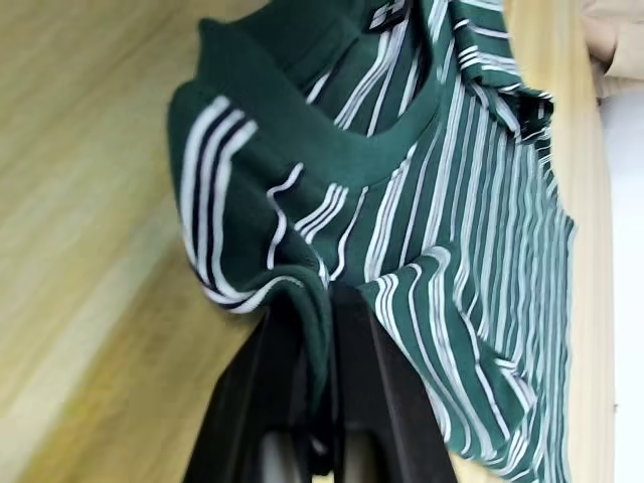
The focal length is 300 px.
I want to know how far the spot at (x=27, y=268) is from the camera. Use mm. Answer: Approx. 65 mm.
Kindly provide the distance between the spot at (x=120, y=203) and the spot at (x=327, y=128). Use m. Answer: Approx. 0.074 m.
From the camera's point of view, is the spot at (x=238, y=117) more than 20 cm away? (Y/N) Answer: N.
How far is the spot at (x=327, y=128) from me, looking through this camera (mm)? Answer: Approx. 115 mm.
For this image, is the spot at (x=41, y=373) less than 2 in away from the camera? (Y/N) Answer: N.
